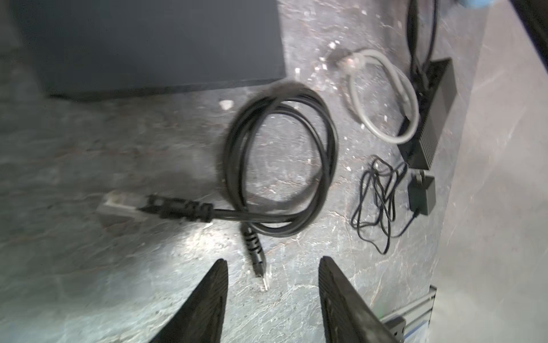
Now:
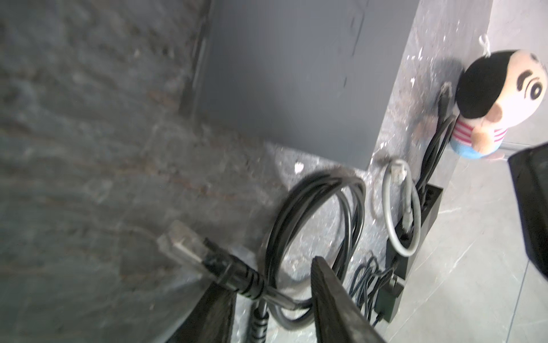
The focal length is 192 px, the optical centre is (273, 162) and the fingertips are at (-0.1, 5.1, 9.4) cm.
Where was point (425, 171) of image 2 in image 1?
[413, 49]
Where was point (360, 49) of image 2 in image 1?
out of view
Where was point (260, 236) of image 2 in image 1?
[217, 173]
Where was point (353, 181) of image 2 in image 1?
[294, 94]
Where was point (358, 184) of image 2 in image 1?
[304, 95]
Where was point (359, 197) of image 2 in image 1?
[317, 107]
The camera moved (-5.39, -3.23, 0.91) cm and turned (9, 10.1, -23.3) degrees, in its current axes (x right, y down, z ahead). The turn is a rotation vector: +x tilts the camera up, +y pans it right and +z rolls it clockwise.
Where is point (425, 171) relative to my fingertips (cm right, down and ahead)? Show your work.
In image 1: (413, 49)
Lens distortion: small
Corrected for the turn = (413, 49) rotated by (-9, -10.1, 23.3) degrees = (383, 142)
Disparity in x = 383 - 425 = -42 px
Pixels from centre = 383 - 273 = 110 px
Depth = (focal length * move right - pixels from centre * move ahead) / disparity = (192 * (-5.39) - 110 * 0.91) / (-42) = (-1034.88 - 100.1) / (-42) = -1134.98 / (-42) = 27.0 cm
Right of the camera = (x - centre x) * depth / focal length = (425 - 273) * 27.0 / 192 = 21.4 cm
Down from the camera = (y - centre y) * depth / focal length = (171 - 162) * 27.0 / 192 = 1.3 cm
From the fingertips = (right, down, depth) - fingertips = (21.4, 1.3, 27.0) - (-0.1, 5.1, 9.4) = (21.5, -3.8, 17.6) cm
Between the fingers? no
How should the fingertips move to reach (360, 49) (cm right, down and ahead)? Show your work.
In image 1: out of view, so can't triangulate
Depth: about 10.7 cm
Right of the camera: about 4.9 cm
Down from the camera: about -5.9 cm
From the fingertips = (right, down, depth) - fingertips = (4.9, -5.9, 10.7) - (-0.1, 5.1, 9.4) = (5.0, -11.0, 1.3) cm
Between the fingers? no
